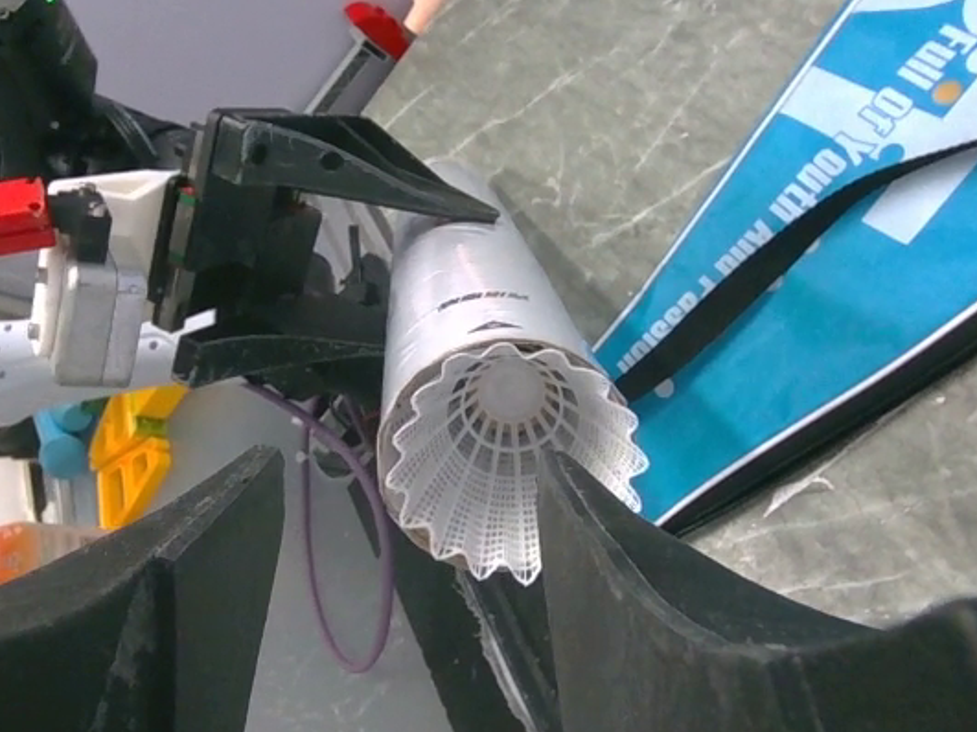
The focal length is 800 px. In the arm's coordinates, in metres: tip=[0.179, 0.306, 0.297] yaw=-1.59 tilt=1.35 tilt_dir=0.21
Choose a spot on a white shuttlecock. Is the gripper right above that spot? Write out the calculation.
White shuttlecock: at (512, 401)
Going straight down, the gripper lands at: (893, 585)
Offset right in the image ≈ -0.022 m
Offset up in the image ≈ 0.032 m
Image right, in the arm's axes = (cos(yaw), sin(yaw)) = (cos(-1.59), sin(-1.59)) = (-0.019, -1.000)
Image up, in the arm's axes = (-sin(yaw), cos(yaw)) = (1.000, -0.019)
Move = offset right · image right + offset up · image up = -0.022 · (-0.019, -1.000) + 0.032 · (1.000, -0.019) = (0.032, 0.021) m
Goal = tip + move = (0.179, 0.306) + (0.032, 0.021) = (0.211, 0.327) m
Length of the move = √(0.032² + 0.021²) = 0.038 m
Lined up (within 0.02 m)? 0.038 ≥ 0.02, so no
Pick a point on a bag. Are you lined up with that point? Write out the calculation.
Bag: at (972, 151)
Going straight down, the gripper lands at: (893, 585)
Offset right in the image ≈ 0.072 m
Offset up in the image ≈ 0.178 m
Image right, in the arm's axes = (cos(yaw), sin(yaw)) = (cos(-1.59), sin(-1.59)) = (-0.019, -1.000)
Image up, in the arm's axes = (-sin(yaw), cos(yaw)) = (1.000, -0.019)
Move = offset right · image right + offset up · image up = 0.072 · (-0.019, -1.000) + 0.178 · (1.000, -0.019) = (0.177, -0.075) m
Goal = tip + move = (0.179, 0.306) + (0.177, -0.075) = (0.356, 0.231) m
Length of the move = √(0.177² + (-0.075)²) = 0.192 m
Lined up (within 0.02 m)? 0.192 ≥ 0.02, so no
